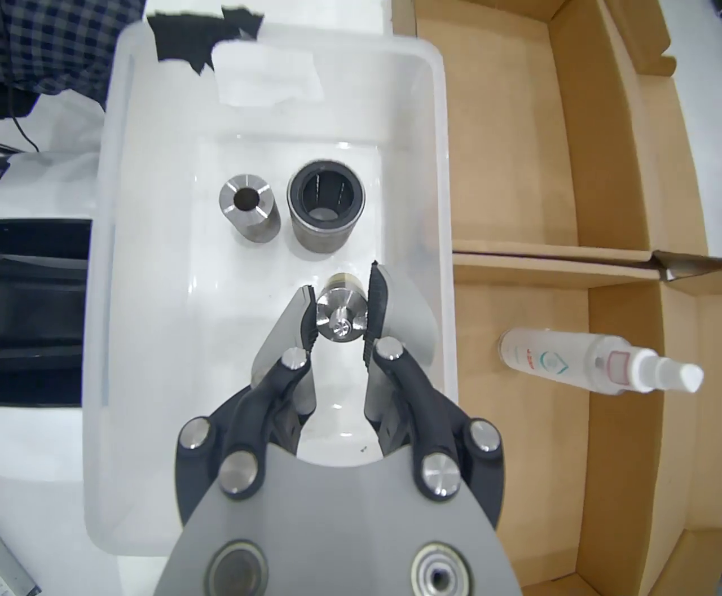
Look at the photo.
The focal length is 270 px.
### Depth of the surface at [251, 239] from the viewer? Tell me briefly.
Its depth is about 9 inches.

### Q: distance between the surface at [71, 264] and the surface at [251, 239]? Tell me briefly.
Around 21 inches.

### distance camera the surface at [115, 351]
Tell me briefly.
That's 6 inches.

